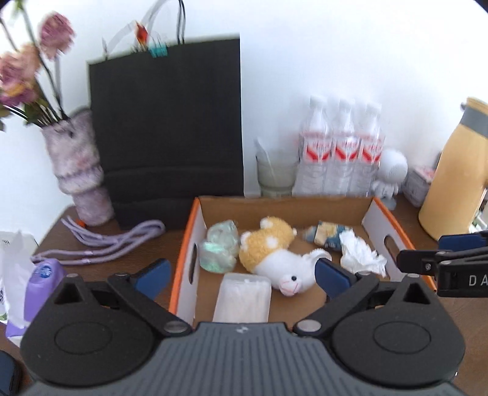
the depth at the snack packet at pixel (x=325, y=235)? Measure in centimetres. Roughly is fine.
37 cm
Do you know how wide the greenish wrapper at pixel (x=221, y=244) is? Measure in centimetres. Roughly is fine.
6 cm
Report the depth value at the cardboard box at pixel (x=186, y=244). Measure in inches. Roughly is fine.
11 in
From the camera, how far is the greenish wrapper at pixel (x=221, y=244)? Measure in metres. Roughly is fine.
0.32 m
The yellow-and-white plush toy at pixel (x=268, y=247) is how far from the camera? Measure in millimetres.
306 mm
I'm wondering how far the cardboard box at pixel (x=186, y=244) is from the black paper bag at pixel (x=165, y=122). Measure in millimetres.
182 mm
